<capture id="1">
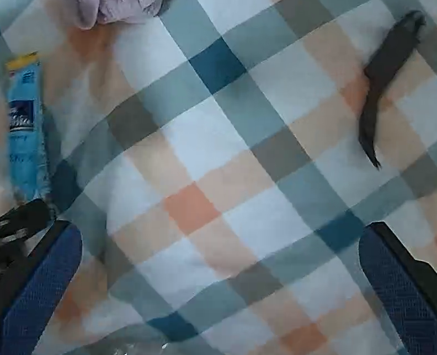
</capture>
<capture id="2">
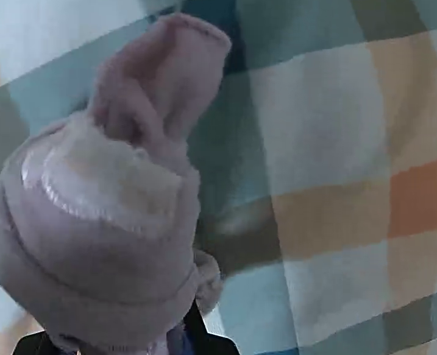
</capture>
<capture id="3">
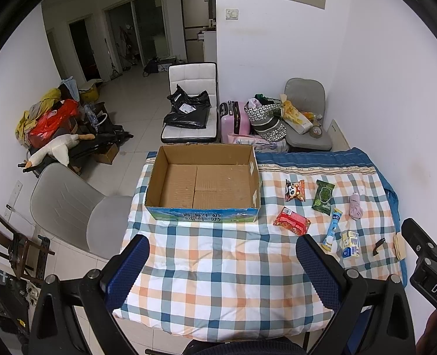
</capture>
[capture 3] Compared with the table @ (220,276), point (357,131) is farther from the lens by 44.8 cm.
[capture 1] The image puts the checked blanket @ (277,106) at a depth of 21.1 cm.
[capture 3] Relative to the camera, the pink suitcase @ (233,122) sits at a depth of 129.8 cm.
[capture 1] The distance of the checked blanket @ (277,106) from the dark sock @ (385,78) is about 7.7 cm.
